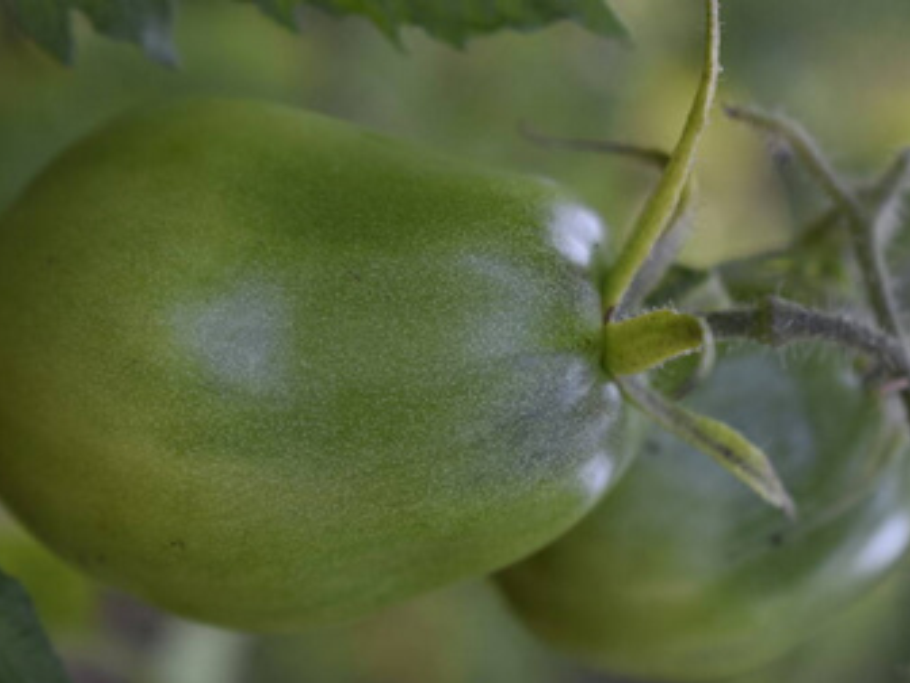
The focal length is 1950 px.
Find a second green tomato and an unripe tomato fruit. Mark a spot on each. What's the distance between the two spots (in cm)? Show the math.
Second green tomato: pixel (727, 540), depth ≈ 20.7 cm
Unripe tomato fruit: pixel (285, 367), depth ≈ 17.3 cm
Gap in the image plane ≈ 4.7 cm
Depth gap = 20.7 − 17.3 = 3.4 cm
Distance = √(gap in the image plane² + depth gap²) = √(4.7² + 3.4²) = 5.8 cm
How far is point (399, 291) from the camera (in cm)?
17.6
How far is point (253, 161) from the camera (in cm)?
18.3
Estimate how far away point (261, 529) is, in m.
0.18
